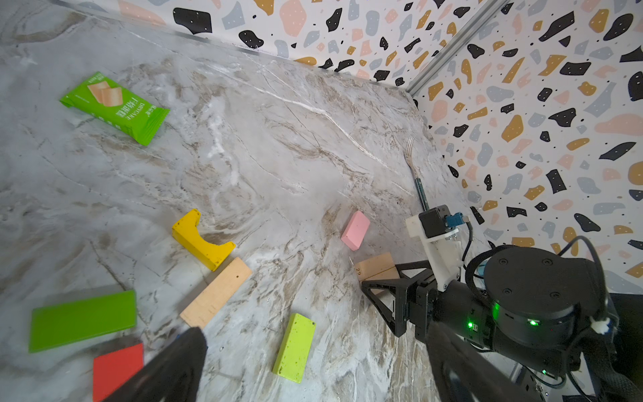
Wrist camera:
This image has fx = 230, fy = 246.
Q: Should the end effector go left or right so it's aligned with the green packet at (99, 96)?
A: Left.
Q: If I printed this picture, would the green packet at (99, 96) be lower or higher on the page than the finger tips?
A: Higher.
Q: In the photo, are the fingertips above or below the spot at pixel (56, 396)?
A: Above.
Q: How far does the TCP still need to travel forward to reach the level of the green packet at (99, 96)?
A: 8.5 inches.
